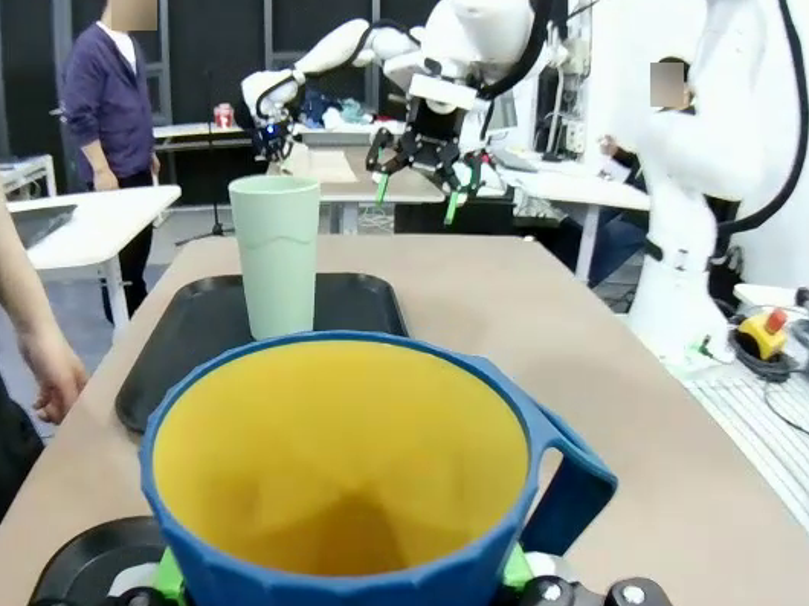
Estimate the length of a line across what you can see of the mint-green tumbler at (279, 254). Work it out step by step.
Physical size ≈ 7.0 cm
Opposite edges: (242, 260), (314, 249)
Size in pixels = √((314 - 242)² + (260 - 249)²) = 73 px
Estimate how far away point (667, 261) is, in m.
0.732
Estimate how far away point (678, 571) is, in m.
0.290
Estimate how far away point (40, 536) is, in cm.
31.6
